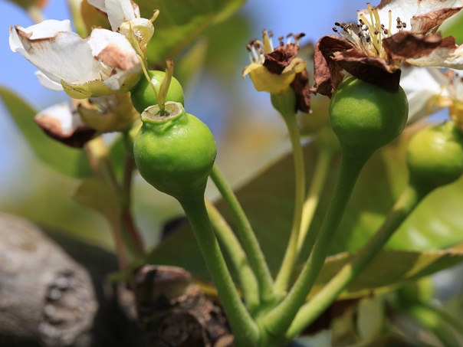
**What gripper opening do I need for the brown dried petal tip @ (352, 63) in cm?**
0.7 cm

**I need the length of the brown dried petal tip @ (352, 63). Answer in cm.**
1.1 cm

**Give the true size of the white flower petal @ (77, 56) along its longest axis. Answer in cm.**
1.7 cm

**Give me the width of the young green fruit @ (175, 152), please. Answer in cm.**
1.0 cm

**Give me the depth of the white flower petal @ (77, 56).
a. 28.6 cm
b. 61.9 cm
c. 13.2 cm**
c. 13.2 cm

